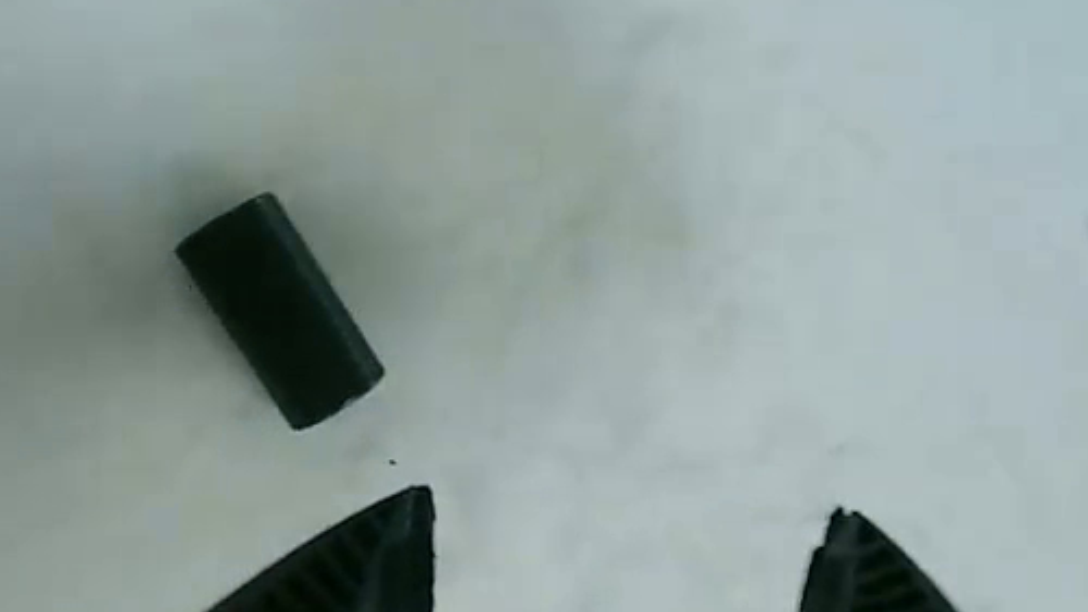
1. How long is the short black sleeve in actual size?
approximately 0.035m
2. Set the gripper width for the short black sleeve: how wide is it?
approximately 0.017m
